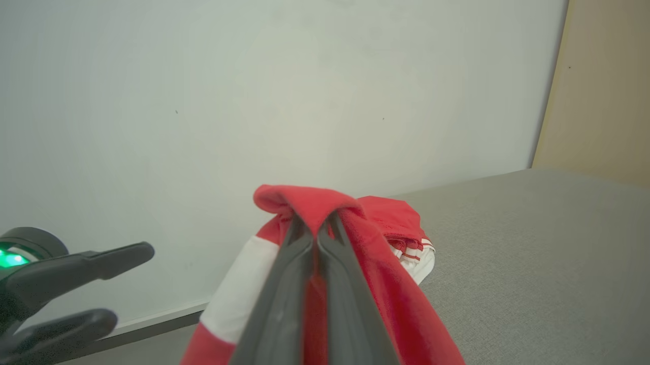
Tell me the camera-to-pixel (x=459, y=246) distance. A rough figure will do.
435 mm
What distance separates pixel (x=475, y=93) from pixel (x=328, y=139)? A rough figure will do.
505 mm
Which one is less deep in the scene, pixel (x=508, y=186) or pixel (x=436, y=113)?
pixel (x=508, y=186)
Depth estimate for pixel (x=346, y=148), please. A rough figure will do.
694 mm
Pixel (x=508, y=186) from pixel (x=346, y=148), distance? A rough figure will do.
411 mm
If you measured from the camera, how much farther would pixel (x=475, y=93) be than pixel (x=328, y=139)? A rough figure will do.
102 mm
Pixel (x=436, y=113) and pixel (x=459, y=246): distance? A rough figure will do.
485 mm
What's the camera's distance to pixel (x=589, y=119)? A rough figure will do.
649 mm
